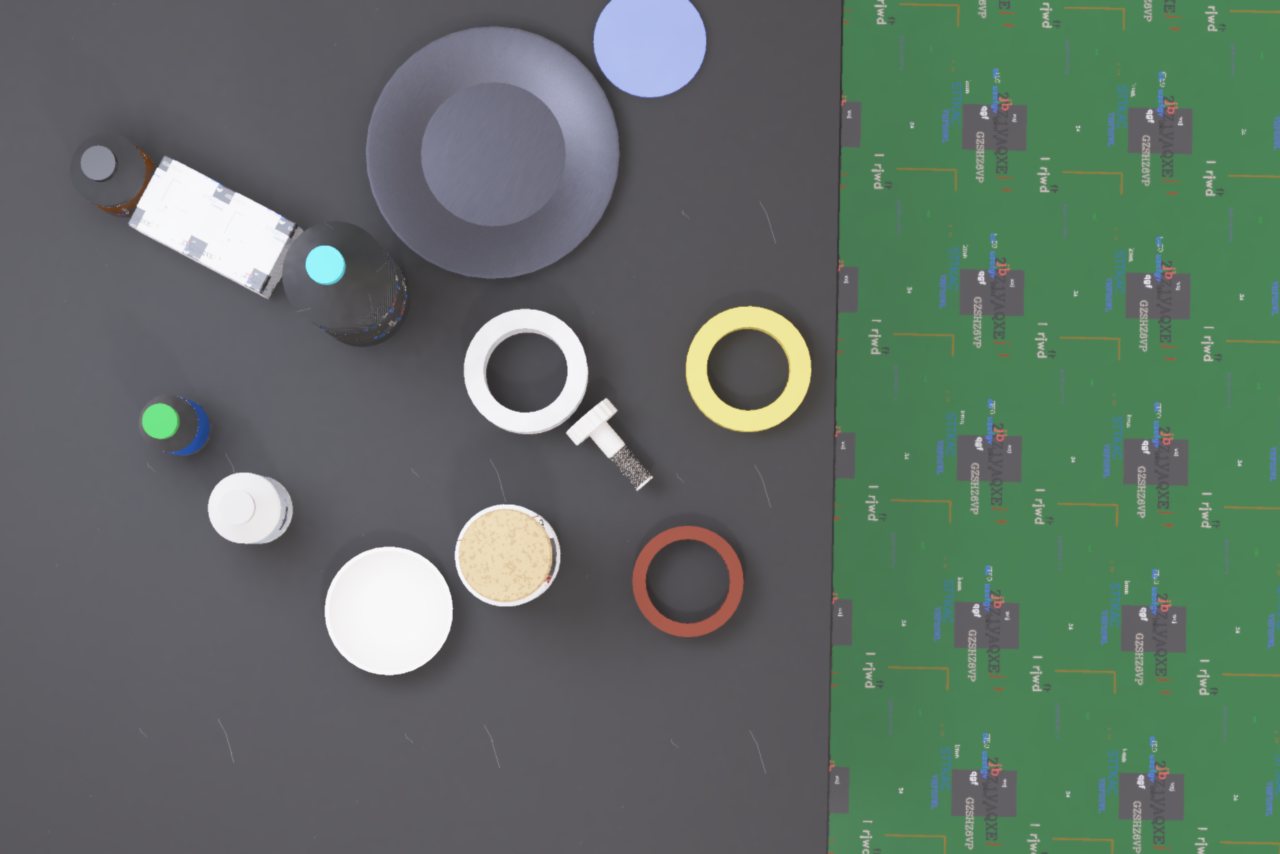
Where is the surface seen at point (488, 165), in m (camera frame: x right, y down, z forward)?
(-0.138, -0.238, 2.631)

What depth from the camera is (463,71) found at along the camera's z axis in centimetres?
263.0

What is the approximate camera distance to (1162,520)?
3.560 meters

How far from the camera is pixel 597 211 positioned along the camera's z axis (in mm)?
2617

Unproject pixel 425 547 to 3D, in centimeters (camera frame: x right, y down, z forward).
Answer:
(-19.4, 10.9, 262.0)

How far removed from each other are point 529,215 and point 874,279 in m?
1.022

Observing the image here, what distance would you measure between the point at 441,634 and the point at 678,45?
57.6 cm

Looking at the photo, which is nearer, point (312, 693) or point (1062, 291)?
point (312, 693)

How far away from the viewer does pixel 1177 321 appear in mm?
3571

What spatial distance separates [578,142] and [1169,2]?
4.022ft

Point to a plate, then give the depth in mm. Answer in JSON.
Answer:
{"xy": [492, 152], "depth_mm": 2632}

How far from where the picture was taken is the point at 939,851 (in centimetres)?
354.2

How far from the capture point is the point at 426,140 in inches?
103.63

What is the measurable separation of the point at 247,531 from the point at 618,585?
1.128 ft

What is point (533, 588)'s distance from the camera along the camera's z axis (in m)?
2.489

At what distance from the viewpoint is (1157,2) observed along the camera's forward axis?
11.774 feet

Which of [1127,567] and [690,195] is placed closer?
[690,195]

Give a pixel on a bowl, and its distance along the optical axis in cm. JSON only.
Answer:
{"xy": [388, 610], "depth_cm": 261.3}
